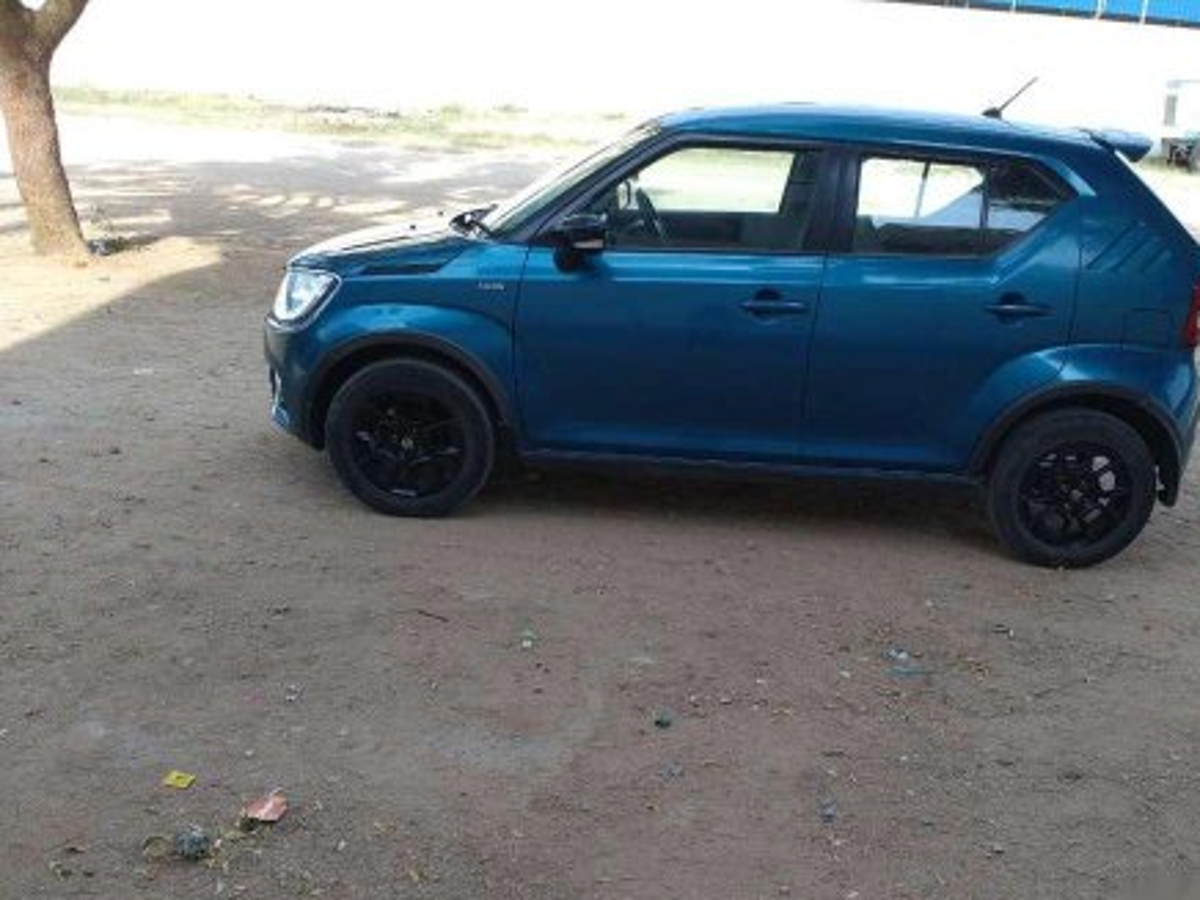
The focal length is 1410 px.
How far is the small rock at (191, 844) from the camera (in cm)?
363.9
